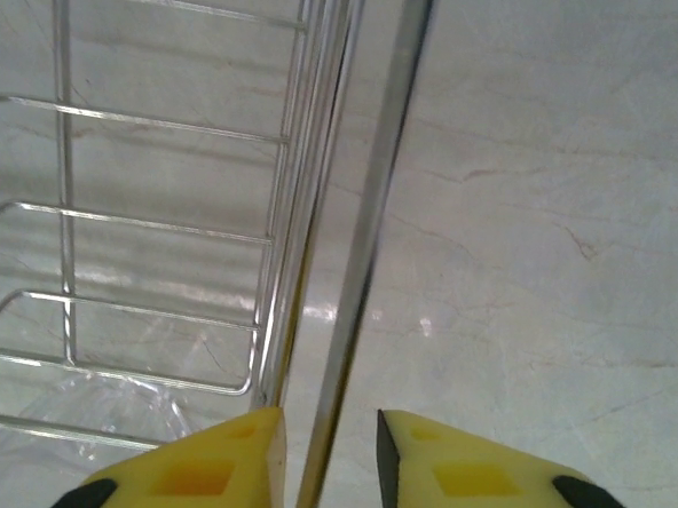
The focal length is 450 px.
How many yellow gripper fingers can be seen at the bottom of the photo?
Two fingers

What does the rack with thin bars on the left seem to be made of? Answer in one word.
Metal

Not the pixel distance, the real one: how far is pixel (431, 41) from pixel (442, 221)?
59 millimeters

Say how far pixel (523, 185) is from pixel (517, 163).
9 millimeters

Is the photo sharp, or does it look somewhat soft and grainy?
The photo looks somewhat soft and grainy.

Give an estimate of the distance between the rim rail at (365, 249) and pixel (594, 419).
127 millimeters

